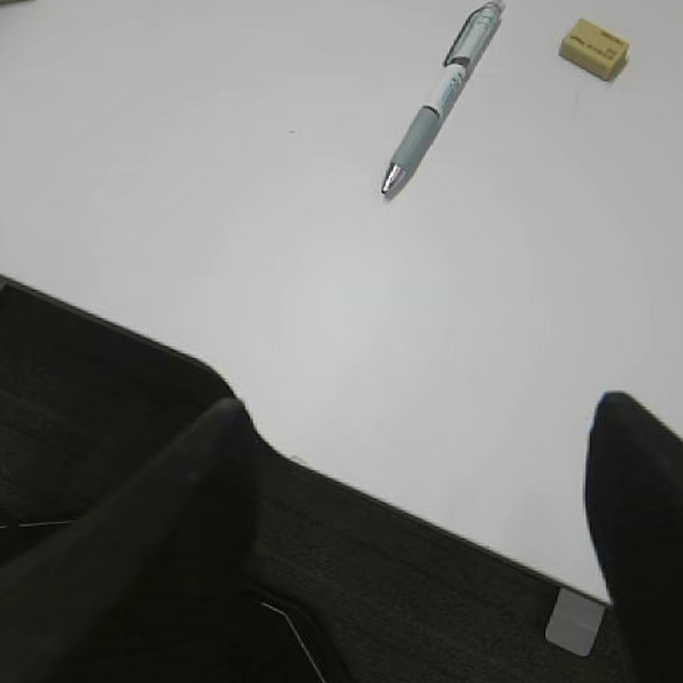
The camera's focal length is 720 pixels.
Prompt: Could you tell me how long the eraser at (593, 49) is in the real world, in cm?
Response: 4cm

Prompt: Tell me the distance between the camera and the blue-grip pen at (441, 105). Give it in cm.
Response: 38cm

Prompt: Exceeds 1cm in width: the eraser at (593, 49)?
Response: yes

